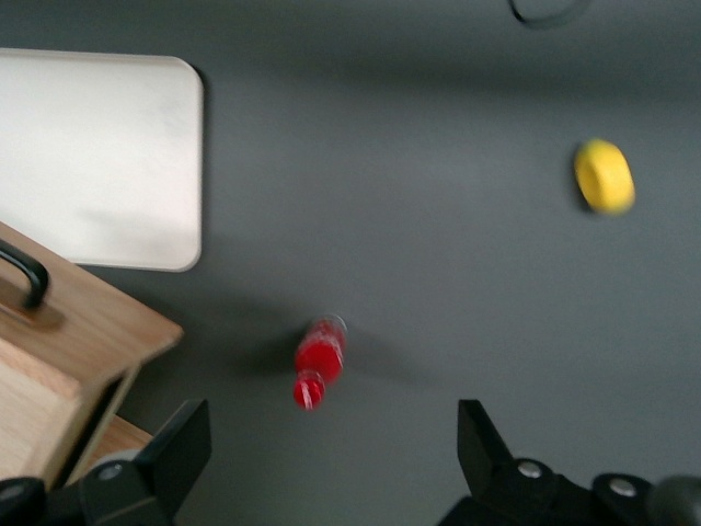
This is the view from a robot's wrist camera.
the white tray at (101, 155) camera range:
554 mm
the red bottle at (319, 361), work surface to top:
185 mm
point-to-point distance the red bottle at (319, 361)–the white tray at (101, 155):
402 mm
